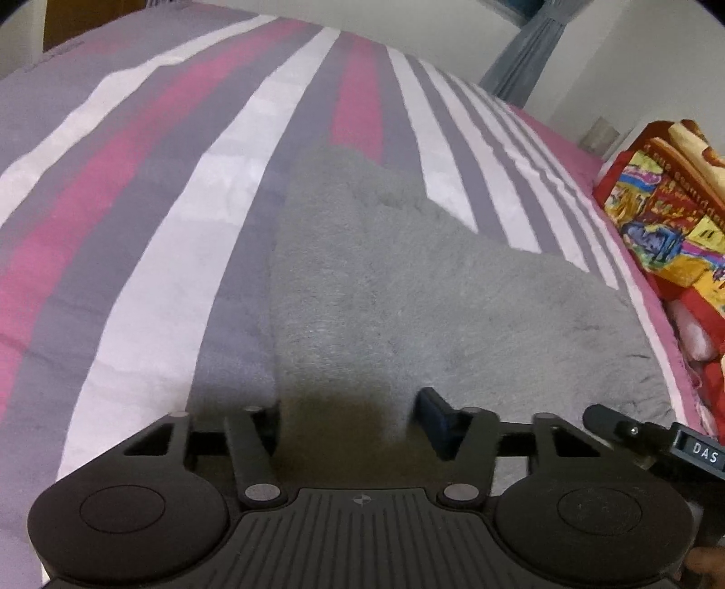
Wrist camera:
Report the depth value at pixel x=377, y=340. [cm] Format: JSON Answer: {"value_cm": 15.7}
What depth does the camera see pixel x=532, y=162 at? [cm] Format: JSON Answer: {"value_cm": 56.3}
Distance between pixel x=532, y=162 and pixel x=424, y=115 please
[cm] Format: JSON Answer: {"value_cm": 26.2}
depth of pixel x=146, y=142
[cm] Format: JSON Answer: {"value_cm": 21.2}
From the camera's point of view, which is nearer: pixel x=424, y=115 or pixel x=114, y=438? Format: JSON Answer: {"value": "pixel x=114, y=438"}
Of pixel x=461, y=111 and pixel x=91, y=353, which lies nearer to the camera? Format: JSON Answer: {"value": "pixel x=91, y=353"}
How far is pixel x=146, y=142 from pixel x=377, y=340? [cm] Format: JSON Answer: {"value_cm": 25.1}
